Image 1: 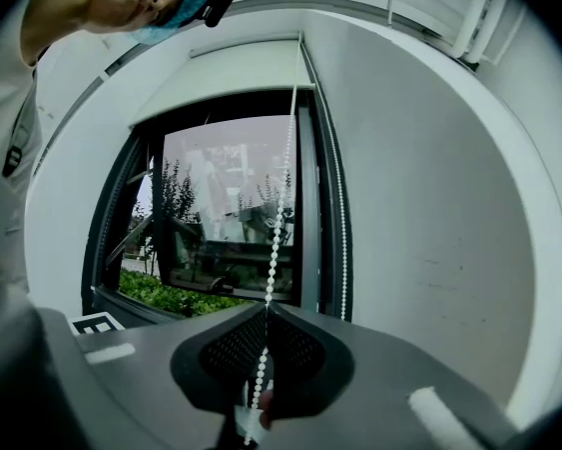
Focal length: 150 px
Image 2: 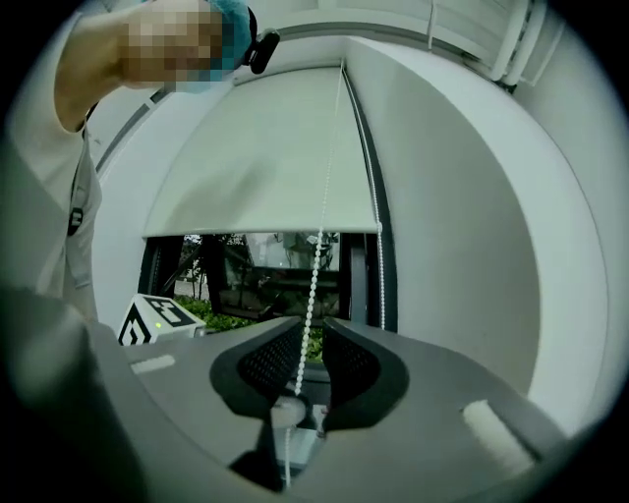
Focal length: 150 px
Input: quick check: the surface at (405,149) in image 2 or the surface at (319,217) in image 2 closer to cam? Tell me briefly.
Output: Looks like the surface at (405,149) in image 2.
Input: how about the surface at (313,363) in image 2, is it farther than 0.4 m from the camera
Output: No
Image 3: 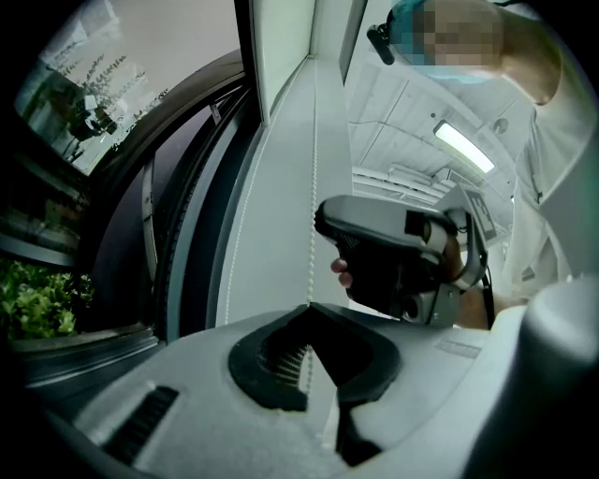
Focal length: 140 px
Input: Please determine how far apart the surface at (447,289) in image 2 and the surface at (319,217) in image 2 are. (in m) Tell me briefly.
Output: Looks like 0.235 m.
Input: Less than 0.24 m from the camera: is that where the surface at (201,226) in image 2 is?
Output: No
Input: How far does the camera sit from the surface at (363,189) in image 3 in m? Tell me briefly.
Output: I'd estimate 1.872 m.
